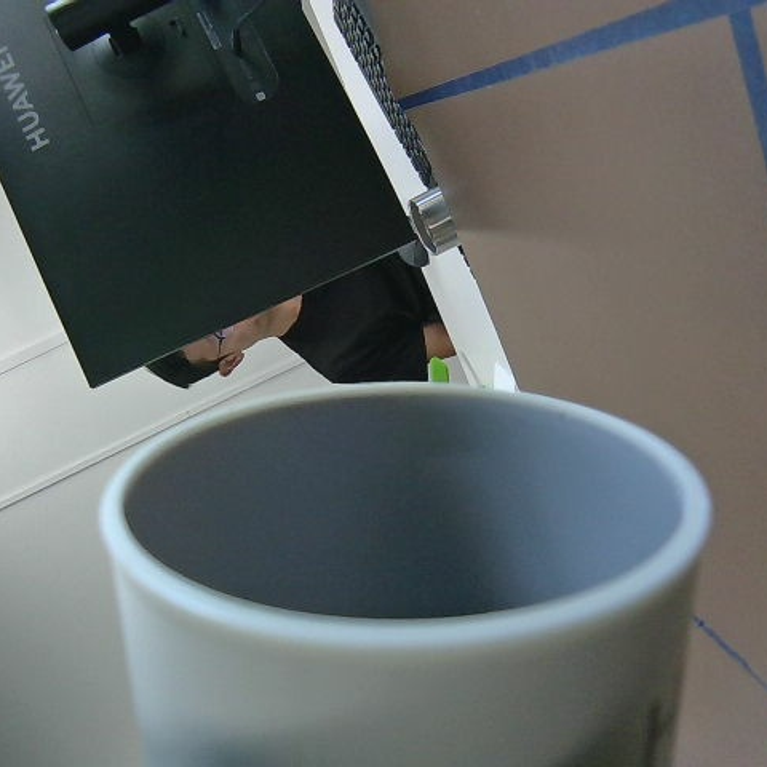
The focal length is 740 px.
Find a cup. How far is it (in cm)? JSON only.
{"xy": [373, 574], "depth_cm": 15.4}
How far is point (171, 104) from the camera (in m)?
0.674
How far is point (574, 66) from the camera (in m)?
0.345
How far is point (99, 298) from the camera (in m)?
0.653
